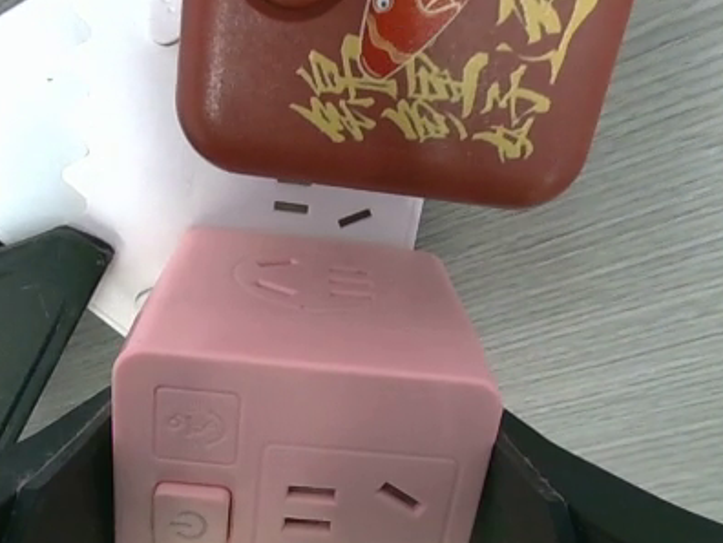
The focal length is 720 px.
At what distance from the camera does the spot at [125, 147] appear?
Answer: 152 mm
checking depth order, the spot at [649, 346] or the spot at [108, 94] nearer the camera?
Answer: the spot at [108, 94]
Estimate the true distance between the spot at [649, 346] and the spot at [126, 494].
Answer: 145 mm
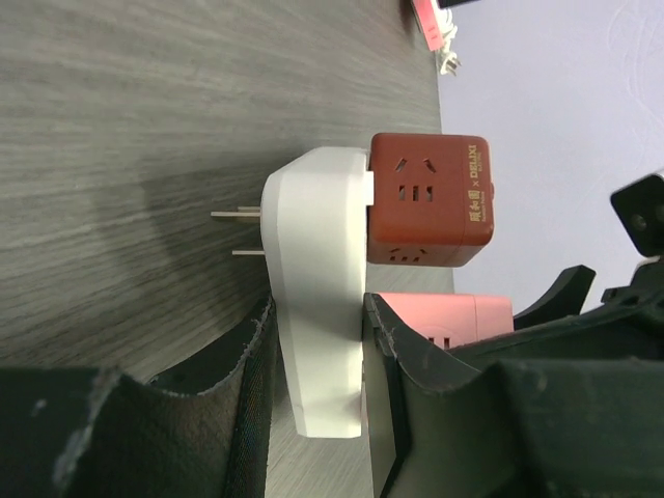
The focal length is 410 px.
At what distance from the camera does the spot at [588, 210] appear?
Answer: 598 mm
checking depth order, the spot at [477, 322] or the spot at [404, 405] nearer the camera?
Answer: the spot at [404, 405]
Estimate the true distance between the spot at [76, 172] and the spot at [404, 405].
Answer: 108 mm
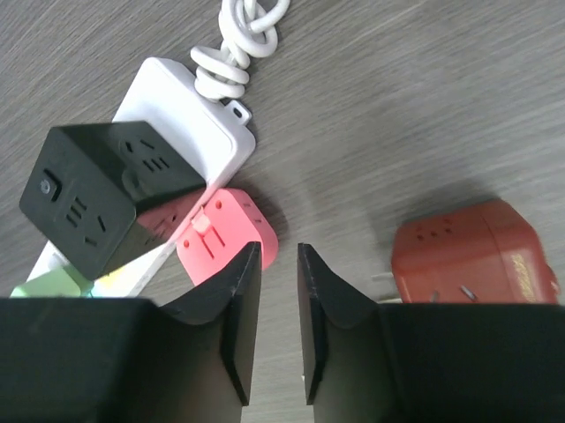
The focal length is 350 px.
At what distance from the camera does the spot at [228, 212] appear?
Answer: 210 mm
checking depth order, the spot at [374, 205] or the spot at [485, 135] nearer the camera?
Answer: the spot at [485, 135]
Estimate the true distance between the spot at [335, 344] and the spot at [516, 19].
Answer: 186 mm
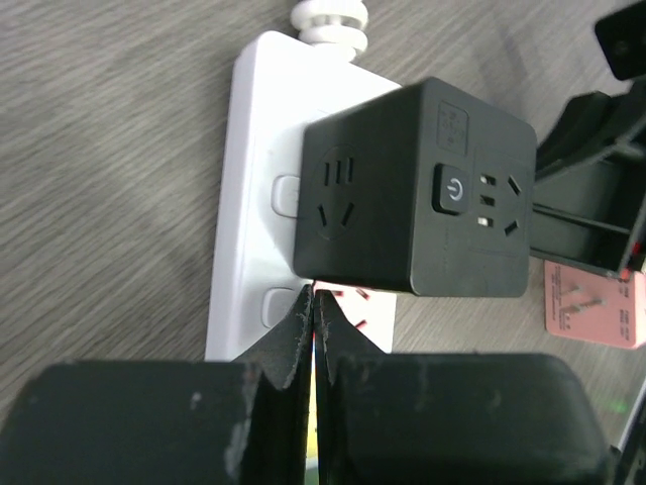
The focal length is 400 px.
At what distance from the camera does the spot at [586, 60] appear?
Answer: 335 mm
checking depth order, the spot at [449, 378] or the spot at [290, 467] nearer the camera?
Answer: the spot at [449, 378]
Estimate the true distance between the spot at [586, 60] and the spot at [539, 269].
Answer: 189 mm
